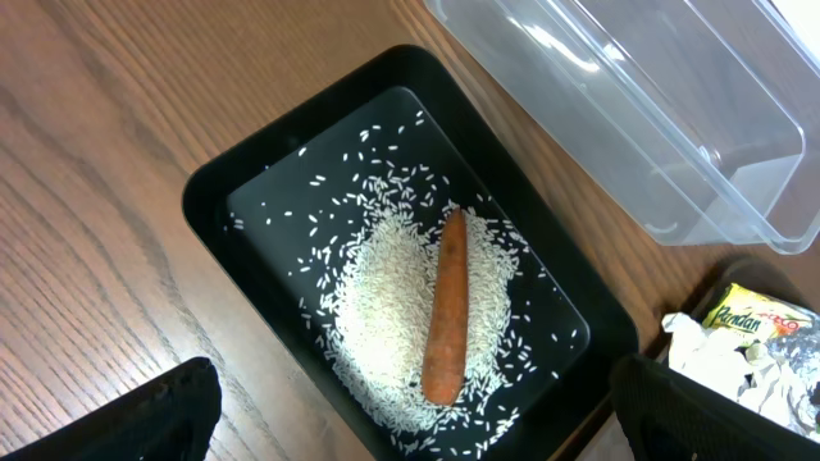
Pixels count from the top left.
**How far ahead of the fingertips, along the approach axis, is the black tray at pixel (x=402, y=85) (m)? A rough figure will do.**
approximately 0.25 meters

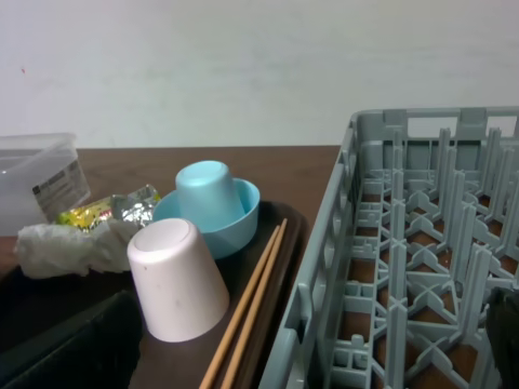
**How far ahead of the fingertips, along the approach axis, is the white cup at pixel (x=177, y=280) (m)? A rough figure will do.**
approximately 0.14 meters

